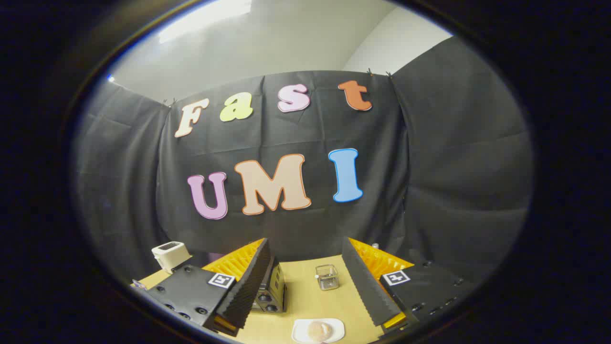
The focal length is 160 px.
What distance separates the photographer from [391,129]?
79.5 cm

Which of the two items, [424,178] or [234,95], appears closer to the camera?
[424,178]

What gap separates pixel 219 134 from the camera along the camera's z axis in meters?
0.781

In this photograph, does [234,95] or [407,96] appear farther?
[234,95]

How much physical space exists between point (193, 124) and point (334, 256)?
1313mm

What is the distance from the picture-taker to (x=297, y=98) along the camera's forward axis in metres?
0.810

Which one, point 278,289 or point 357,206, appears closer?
point 278,289

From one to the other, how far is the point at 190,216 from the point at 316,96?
3.763 feet

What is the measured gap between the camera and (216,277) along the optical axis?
0.203ft

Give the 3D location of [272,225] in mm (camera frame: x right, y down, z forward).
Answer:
(-190, 282, 762)

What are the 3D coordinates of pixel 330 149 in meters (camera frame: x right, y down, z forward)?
(0.111, -0.168, 0.787)

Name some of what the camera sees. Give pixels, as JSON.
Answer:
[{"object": "glass jar", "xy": [327, 276]}, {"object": "food", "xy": [319, 330]}, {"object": "oven", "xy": [272, 291]}]

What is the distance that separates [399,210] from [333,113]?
0.761 meters

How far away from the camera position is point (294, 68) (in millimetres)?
1456

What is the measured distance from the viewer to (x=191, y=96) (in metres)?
0.809

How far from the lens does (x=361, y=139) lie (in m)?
0.799

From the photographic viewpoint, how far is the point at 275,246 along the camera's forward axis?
76.2 cm

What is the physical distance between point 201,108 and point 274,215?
3.179 ft
